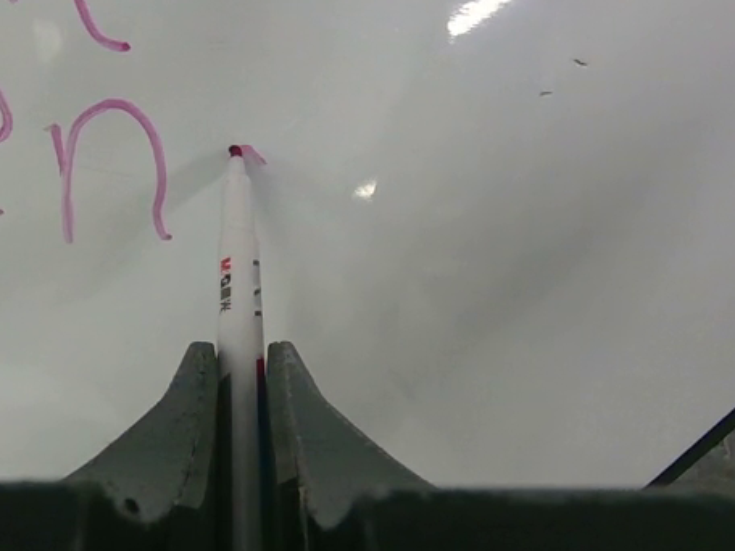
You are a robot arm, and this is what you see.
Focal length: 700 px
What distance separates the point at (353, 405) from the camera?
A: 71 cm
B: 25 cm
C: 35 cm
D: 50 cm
B
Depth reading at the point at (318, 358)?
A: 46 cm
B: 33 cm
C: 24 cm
C
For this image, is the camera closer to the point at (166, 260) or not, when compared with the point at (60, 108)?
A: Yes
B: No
B
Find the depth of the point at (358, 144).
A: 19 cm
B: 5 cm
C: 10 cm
A
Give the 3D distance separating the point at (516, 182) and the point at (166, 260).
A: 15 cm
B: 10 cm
B
